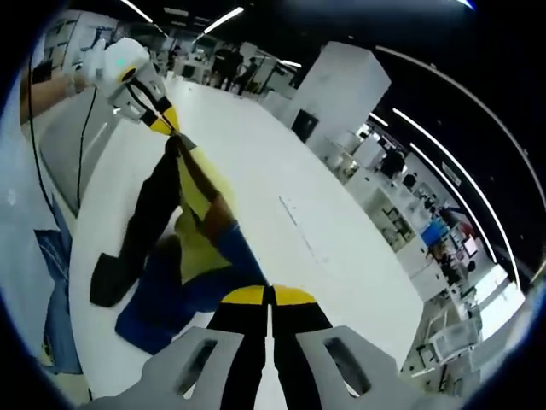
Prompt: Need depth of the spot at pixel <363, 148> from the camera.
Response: Approx. 85.2 inches

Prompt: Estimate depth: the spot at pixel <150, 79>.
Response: Approx. 6.7 inches

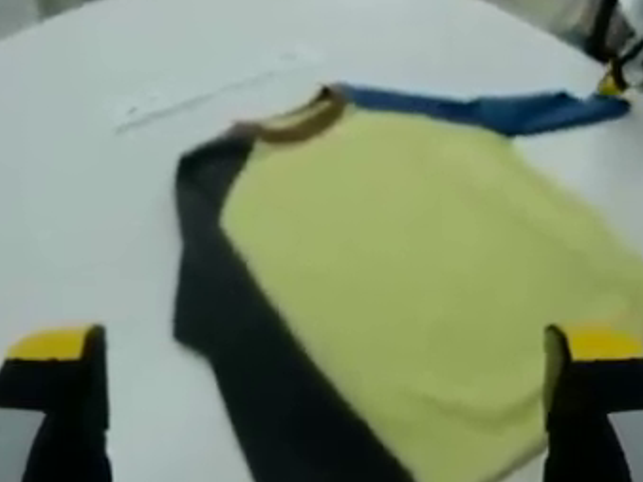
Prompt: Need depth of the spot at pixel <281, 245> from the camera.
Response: Approx. 13.1 inches

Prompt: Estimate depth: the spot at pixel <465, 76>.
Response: Approx. 19.4 inches

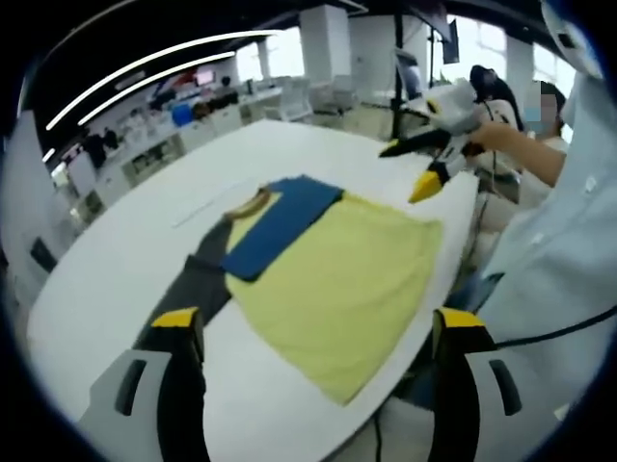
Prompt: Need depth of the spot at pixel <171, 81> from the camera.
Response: Approx. 120.2 inches

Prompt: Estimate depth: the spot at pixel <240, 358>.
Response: Approx. 9.0 inches

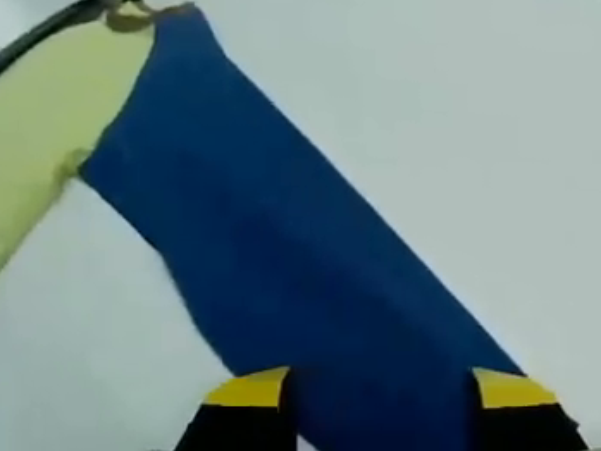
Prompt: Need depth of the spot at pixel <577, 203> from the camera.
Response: Approx. 7.5 inches

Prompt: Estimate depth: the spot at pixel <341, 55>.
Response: Approx. 10.8 inches

